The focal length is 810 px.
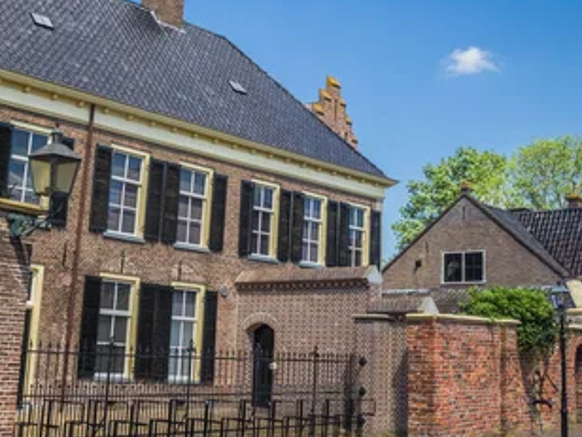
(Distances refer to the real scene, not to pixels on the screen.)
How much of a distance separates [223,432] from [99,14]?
13.9 meters

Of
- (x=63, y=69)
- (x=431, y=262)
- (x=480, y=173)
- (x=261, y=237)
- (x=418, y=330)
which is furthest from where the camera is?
(x=480, y=173)

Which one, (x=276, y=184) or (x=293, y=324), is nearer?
(x=293, y=324)

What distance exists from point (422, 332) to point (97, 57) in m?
11.5

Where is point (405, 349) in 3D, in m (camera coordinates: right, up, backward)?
(2.48, -2.82, -17.43)

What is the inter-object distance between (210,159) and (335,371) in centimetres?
744

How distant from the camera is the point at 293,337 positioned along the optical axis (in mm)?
20301

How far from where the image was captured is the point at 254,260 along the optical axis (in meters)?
23.4

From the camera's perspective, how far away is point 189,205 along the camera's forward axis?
22.1m

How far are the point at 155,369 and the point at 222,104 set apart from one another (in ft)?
26.8

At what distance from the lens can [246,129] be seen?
23.8m

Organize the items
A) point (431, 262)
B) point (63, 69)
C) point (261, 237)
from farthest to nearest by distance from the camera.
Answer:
point (431, 262) → point (261, 237) → point (63, 69)

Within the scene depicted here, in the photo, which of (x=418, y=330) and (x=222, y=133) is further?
(x=222, y=133)

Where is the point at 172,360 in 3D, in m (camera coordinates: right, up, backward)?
(-2.97, -3.58, -20.69)

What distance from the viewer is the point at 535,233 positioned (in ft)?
100.0

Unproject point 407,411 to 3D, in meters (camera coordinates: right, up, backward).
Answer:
(2.45, -4.05, -16.95)

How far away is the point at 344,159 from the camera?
26.3 metres

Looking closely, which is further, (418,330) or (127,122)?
(127,122)

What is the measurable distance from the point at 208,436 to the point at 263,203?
33.7 ft

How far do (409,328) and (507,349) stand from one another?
11.0 feet

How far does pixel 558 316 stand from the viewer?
20544 mm

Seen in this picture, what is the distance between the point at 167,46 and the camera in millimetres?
24953

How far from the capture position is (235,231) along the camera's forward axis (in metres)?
23.0
